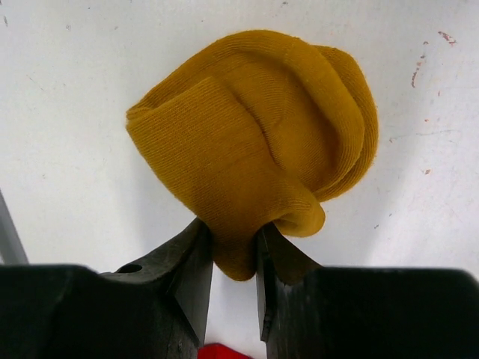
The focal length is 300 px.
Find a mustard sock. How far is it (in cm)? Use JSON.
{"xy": [258, 131], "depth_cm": 12.0}
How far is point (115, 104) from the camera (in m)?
0.141
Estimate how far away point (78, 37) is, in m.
0.128
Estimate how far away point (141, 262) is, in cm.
8.0
